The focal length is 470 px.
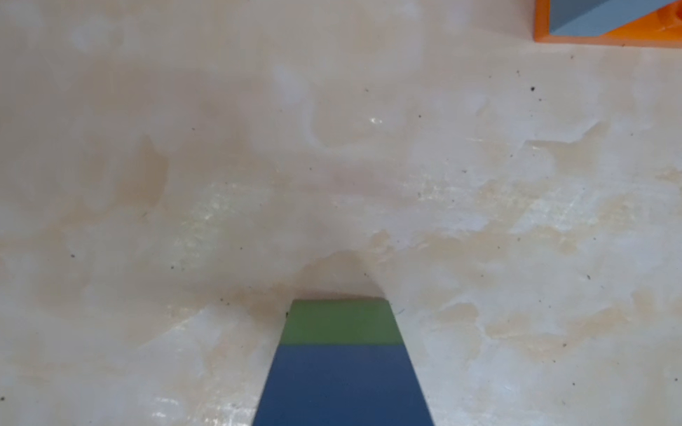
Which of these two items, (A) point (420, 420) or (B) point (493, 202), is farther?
(B) point (493, 202)

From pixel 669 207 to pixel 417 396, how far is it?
0.12 meters

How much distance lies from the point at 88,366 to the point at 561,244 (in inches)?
6.26

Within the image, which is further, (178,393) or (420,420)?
(178,393)

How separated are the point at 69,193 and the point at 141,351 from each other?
52 millimetres

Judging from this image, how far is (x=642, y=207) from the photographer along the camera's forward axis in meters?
0.16

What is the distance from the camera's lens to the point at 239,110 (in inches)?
5.86

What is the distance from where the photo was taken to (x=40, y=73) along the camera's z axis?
14.5 centimetres

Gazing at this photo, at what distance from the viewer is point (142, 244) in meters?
0.15

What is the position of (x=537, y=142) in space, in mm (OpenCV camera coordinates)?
(65, -22, 155)

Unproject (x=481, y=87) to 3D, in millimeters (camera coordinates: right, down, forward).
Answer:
(46, -39, 152)

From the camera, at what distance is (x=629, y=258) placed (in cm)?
16.0

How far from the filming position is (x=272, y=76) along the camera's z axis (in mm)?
148

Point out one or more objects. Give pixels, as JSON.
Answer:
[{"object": "green brick", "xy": [342, 322]}]

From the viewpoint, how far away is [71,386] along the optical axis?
0.504ft

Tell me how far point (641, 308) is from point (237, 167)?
14.3 centimetres

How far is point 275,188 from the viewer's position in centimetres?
15.2

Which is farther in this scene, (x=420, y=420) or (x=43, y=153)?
(x=43, y=153)
